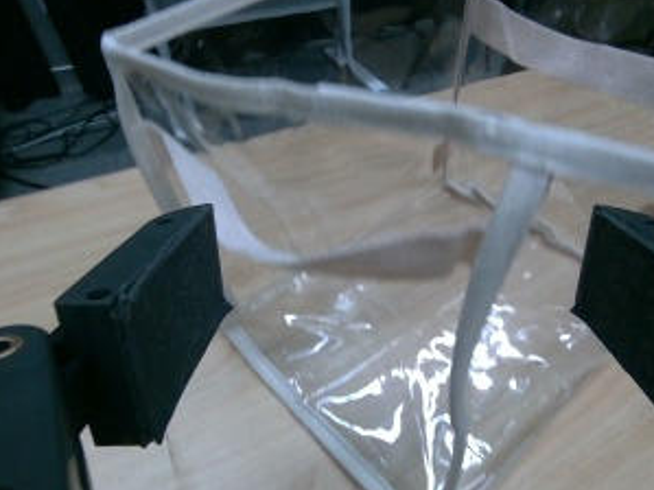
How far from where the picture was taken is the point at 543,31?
28.0cm

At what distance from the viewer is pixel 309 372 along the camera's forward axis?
0.304 metres

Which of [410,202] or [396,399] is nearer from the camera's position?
[396,399]

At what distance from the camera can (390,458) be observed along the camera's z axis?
0.260m

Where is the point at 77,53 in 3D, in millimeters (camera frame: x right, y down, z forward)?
(-932, -721, 1881)

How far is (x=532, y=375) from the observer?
0.964 feet

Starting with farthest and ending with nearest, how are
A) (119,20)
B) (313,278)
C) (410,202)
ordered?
(119,20) → (410,202) → (313,278)

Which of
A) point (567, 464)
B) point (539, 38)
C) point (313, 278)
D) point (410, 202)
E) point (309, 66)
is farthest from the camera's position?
point (309, 66)

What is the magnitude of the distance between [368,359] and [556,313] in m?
0.143

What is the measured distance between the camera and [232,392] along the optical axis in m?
0.296

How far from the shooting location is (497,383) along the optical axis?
291mm

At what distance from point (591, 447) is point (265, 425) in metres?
0.189

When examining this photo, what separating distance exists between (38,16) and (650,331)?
2283 mm

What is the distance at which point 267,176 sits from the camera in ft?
1.549

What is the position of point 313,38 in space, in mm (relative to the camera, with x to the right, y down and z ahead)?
(-54, -933, 2162)

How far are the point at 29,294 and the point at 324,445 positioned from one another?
0.252m

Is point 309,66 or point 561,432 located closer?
point 561,432

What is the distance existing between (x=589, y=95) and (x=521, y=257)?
328mm

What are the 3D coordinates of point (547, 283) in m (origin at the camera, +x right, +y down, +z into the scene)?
(0.170, 0.029, 0.350)

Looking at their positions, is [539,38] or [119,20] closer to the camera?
[539,38]

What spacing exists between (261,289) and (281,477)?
0.456 feet

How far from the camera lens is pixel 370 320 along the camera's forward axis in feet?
1.095

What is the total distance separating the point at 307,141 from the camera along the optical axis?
0.517 m
